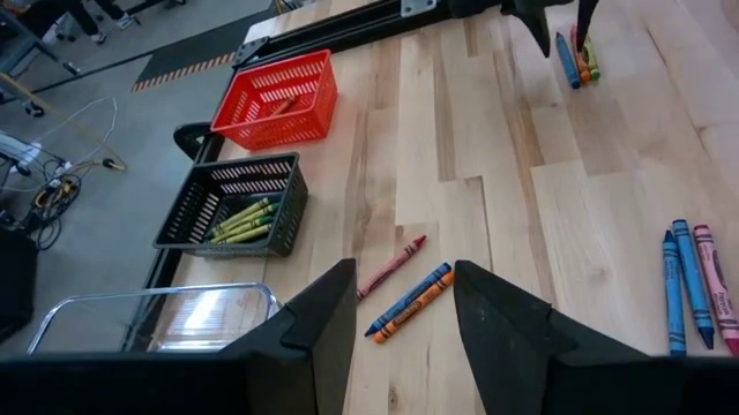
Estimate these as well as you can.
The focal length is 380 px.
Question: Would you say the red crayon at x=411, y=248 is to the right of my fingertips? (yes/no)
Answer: yes

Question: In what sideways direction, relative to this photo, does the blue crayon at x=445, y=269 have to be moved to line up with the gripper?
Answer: left

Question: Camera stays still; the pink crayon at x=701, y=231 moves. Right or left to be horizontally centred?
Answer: left

